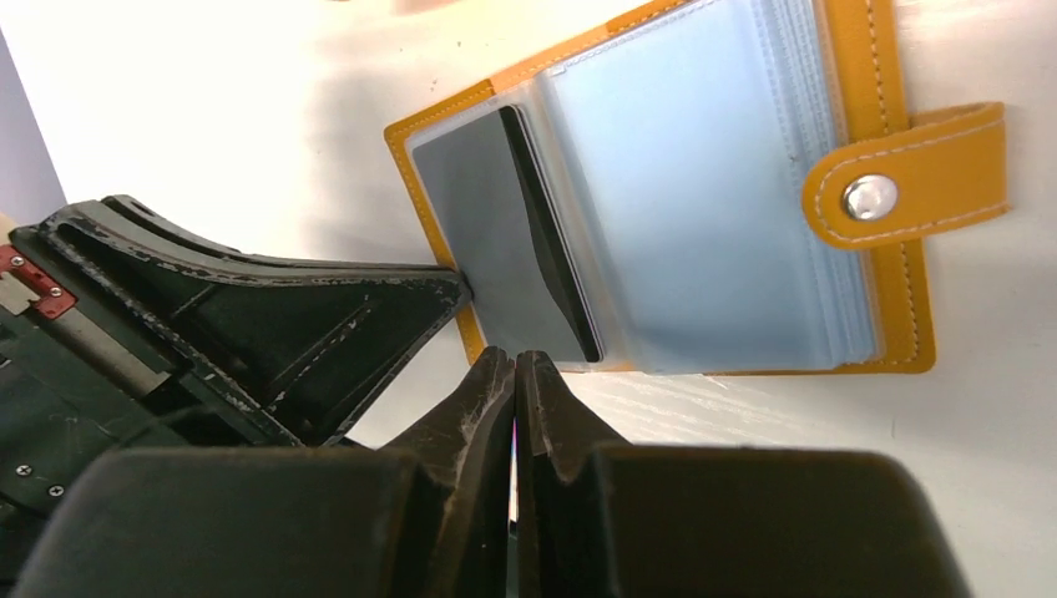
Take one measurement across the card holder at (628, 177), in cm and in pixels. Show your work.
Actual span ~ 18.2 cm
Edges: (408, 186), (1004, 186)
Span in the image = 1004 - 408 = 596 px
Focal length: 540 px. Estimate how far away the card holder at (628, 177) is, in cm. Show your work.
Distance = focal length * actual span / span in the image = 540 * 18.2 / 596 = 16.5 cm
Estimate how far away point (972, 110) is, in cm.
11.3
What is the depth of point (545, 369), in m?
0.127
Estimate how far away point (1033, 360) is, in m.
0.122
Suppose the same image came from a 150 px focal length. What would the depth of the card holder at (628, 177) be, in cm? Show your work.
Distance = focal length * actual span / span in the image = 150 * 18.2 / 596 = 4.6 cm
